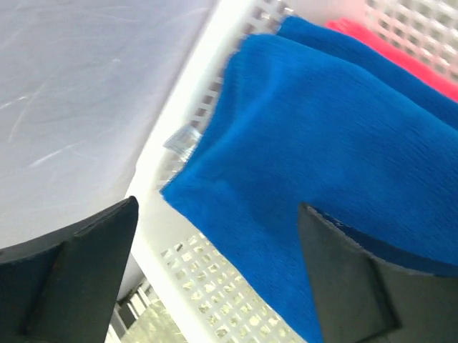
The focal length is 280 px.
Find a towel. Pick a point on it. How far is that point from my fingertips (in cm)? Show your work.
Where the fingertips would meet: pixel (216, 206), depth ≈ 14.9 cm
Towel: pixel (320, 135), depth ≈ 15.1 cm
Ahead = object depth − fingertip depth = 15.1 − 14.9 = 0.2 cm
Right of the fingertips ≈ 5.6 cm
Down from the fingertips ≈ -3.8 cm
Straight-line distance = √(ahead² + right² + down²) = √(0.2² + 5.6² + (-3.8)²) = 6.8 cm
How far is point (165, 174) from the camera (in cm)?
22.2
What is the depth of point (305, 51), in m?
0.147
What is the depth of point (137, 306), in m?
0.425
